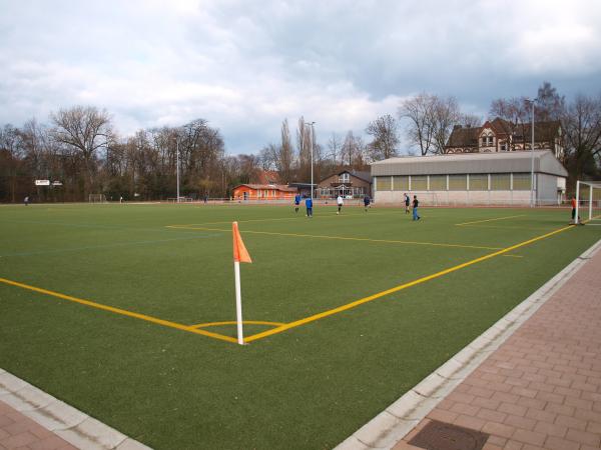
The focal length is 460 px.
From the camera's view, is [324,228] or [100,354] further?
[324,228]

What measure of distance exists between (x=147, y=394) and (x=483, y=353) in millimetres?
3707

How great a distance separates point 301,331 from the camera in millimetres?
6195

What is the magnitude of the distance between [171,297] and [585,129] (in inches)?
3008

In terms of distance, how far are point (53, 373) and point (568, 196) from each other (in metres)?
79.8

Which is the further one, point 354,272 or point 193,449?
point 354,272

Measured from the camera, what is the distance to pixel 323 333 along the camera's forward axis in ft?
20.1

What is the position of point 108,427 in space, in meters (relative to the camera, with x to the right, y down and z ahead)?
(-1.56, 1.65, 3.70)

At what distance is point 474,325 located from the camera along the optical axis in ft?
21.1

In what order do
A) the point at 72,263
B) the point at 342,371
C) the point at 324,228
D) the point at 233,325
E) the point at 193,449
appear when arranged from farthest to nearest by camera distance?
the point at 324,228, the point at 72,263, the point at 233,325, the point at 342,371, the point at 193,449

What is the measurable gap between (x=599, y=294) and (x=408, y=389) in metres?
5.93

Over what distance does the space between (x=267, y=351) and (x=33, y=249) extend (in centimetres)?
1340

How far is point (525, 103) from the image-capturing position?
71750 mm

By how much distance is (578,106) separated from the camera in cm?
6719

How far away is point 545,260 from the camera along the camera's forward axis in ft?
40.9

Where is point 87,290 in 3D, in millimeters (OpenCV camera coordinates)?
(-4171, 1286, 8922)

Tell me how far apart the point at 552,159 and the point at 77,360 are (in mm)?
66983

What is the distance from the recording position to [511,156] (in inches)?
2271

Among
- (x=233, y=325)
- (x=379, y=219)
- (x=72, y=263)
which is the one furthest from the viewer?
(x=379, y=219)

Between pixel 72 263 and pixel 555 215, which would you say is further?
pixel 555 215

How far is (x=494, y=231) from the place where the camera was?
2152 centimetres

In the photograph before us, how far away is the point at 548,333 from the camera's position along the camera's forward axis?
605 cm

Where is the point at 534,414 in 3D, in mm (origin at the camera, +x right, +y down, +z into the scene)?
(1987, 1612, 3867)
